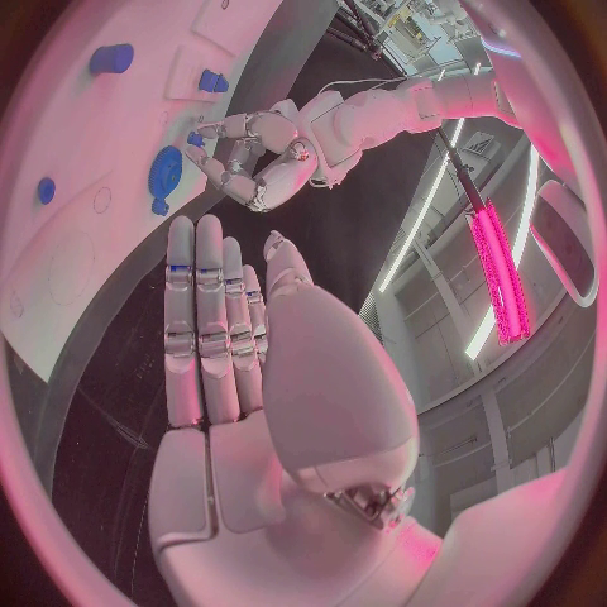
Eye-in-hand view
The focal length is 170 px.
The distance between the camera and the spot at [364, 294] comes out to 121 cm.
Measured from the camera, the spot at [405, 333] is 218 cm away.
The spot at [355, 237] appears at a camera distance of 105 cm.
The depth of the spot at [434, 396] is 158 cm.
Along the camera's viewing axis, the spot at [381, 175] is 91 cm out.
In the real scene, the spot at [395, 185] and the spot at [355, 237] are separated by 41 cm, point to point.
